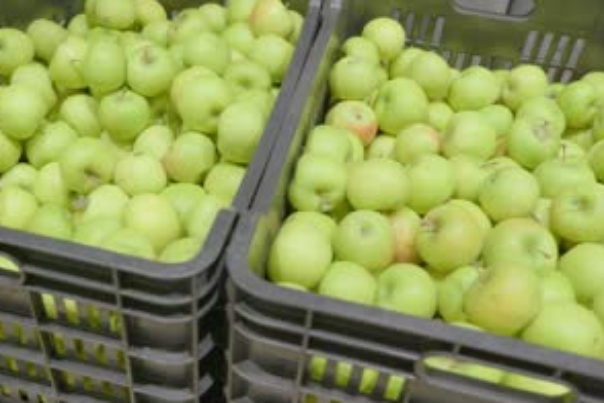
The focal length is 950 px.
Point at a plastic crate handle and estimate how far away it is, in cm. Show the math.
Pixel: (494, 377)
Edge pixels: (416, 364), (578, 397)
Size in the image = sqrt((578 - 416)^2 + (397 - 364)^2) = 165 px
Actual size ≈ 11.9 cm
Depth = focal length * actual size / size in the image = 950 * 11.9 / 165 = 68.5 cm
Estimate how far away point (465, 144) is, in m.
0.926
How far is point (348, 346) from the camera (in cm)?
67.4
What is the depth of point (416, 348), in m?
0.658
